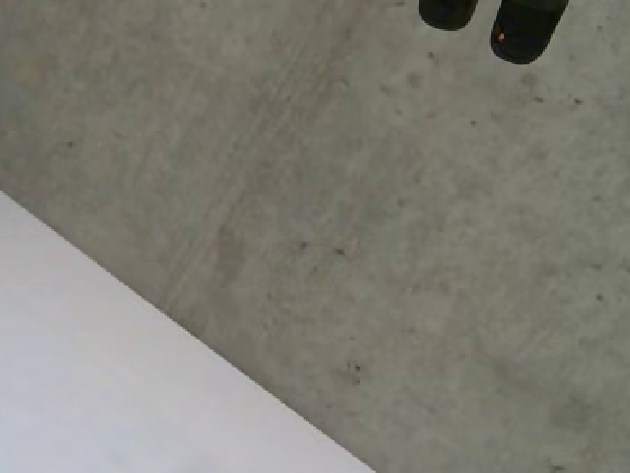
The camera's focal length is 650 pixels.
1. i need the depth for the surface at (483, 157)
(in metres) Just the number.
0.632
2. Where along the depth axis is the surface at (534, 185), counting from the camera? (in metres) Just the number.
0.622
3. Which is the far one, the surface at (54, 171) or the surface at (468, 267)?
surface at (54, 171)
